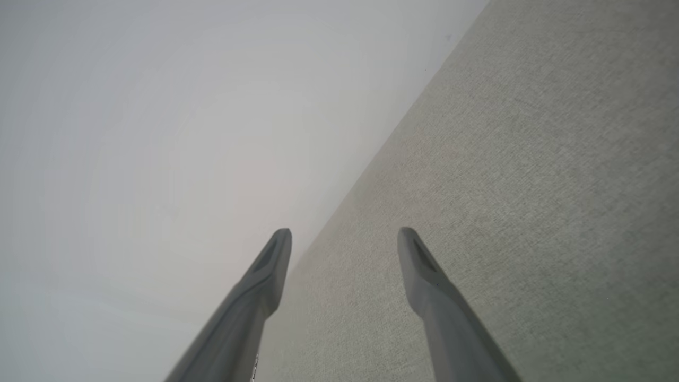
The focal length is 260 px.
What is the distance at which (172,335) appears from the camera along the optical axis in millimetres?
1002

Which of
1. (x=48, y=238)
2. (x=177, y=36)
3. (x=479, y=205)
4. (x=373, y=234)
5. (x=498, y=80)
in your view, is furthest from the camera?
(x=48, y=238)

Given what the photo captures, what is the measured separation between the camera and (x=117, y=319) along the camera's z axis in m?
0.923

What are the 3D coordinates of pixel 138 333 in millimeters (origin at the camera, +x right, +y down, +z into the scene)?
(-766, 550, 972)

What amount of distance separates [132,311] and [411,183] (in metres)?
1.109

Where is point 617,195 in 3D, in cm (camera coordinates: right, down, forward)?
(13.9, 0.3, 12.4)

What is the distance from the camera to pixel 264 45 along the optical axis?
1.617ft

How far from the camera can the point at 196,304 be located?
903 millimetres

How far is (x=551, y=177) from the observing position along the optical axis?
0.155m

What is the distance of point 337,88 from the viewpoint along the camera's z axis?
54.3 centimetres

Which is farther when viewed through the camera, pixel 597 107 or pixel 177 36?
pixel 177 36

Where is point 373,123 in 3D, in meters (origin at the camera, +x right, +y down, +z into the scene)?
(0.078, -0.150, 0.589)

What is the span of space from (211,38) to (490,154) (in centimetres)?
51.8

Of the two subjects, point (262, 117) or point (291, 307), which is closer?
point (291, 307)

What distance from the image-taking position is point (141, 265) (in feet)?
2.578

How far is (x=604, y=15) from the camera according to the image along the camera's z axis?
167 mm

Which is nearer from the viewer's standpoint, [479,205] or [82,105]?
[479,205]

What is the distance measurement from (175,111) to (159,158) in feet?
0.427

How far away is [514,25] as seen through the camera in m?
0.252

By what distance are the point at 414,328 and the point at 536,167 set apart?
145 mm

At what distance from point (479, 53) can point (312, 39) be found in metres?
0.320

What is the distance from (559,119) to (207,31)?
551mm

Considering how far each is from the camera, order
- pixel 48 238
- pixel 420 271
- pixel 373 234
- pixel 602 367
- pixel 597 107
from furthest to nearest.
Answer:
pixel 48 238 > pixel 373 234 > pixel 597 107 > pixel 602 367 > pixel 420 271
